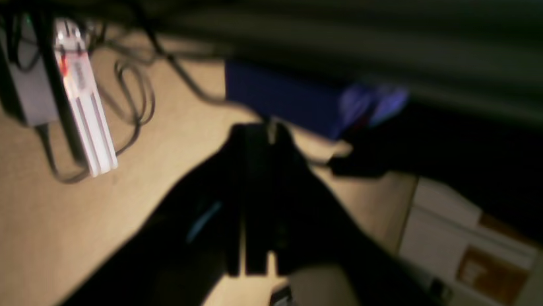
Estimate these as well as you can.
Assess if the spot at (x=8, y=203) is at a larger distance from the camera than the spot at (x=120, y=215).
No.
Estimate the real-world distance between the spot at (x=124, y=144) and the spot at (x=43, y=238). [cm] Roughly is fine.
The actual distance between the spot at (x=124, y=144) and the spot at (x=43, y=238) is close to 27 centimetres.
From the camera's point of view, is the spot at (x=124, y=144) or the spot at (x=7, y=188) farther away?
Of the spot at (x=7, y=188) and the spot at (x=124, y=144), the one sitting further away is the spot at (x=124, y=144).
